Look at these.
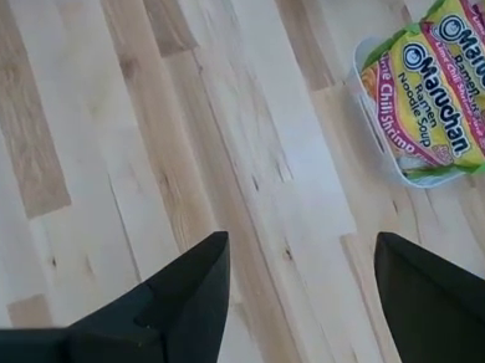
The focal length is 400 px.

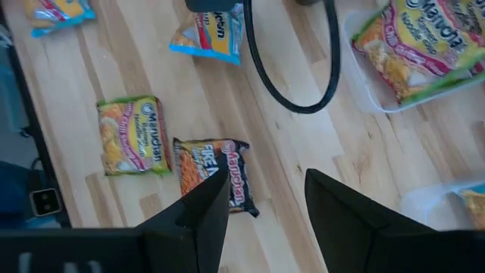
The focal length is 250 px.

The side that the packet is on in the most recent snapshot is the left.
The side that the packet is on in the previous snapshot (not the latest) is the right.
